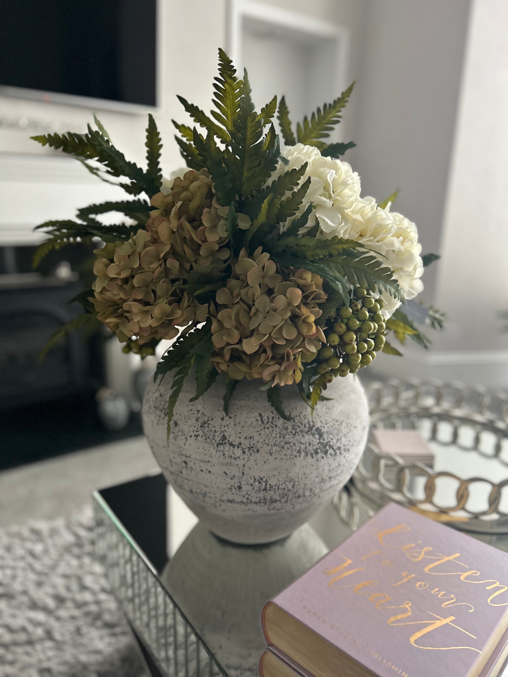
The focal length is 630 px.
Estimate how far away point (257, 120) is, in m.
0.656
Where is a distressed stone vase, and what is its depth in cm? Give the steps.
Location: (257, 453)
Edge pixels: (153, 453), (360, 453)
Size in pixels = 360 − 153 = 207 px
True size ≈ 25.2 cm
Distance = focal length × true size ÷ size in pixels = 630 × 25.2 ÷ 207 = 76.7 cm
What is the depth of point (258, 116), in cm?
65.9
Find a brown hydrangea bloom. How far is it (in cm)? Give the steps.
Location: (163, 263)
Edge pixels: (117, 335), (210, 179)
Size in pixels = √((210 − 117)² + (335 − 179)²) = 182 px
True size ≈ 20.2 cm
Distance = focal length × true size ÷ size in pixels = 630 × 20.2 ÷ 182 = 69.9 cm
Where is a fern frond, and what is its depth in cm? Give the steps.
Location: (244, 143)
Edge pixels: (240, 198), (246, 71)
Size in pixels = √((246 − 240)² + (198 − 71)²) = 127 px
True size ≈ 13.6 cm
Distance = focal length × true size ÷ size in pixels = 630 × 13.6 ÷ 127 = 67.5 cm
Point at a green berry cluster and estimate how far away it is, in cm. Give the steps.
Location: (352, 336)
Edge pixels: (326, 382), (373, 298)
Size in pixels = √((373 − 326)² + (382 − 298)²) = 96 px
True size ≈ 10.9 cm
Distance = focal length × true size ÷ size in pixels = 630 × 10.9 ÷ 96 = 71.5 cm
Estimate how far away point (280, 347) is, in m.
0.673
